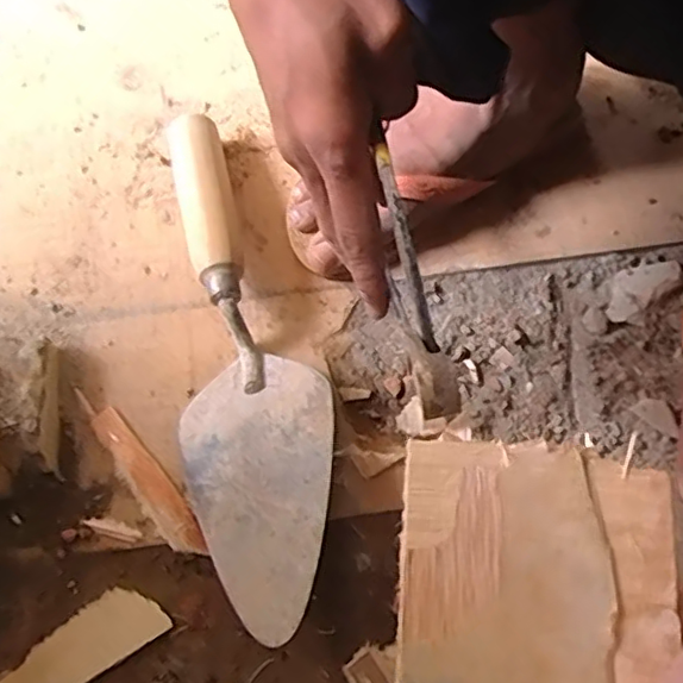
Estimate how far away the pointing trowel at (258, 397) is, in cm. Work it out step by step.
Edge pixels: (218, 132), (235, 613)
True size ≈ 28.4 cm
Size in the image = √((235 − 218)² + (613 − 132)²) = 481 px
Focal length ≈ 700 px
Distance = focal length × true size ÷ size in the image = 700 × 28.4 ÷ 481 = 41.3 cm
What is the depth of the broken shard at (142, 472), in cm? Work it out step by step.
Edge pixels: (103, 408), (200, 554)
True size ≈ 10.2 cm
Size in the image = √((200 − 103)² + (554 − 408)²) = 175 px
Distance = focal length × true size ÷ size in the image = 700 × 10.2 ÷ 175 = 40.8 cm
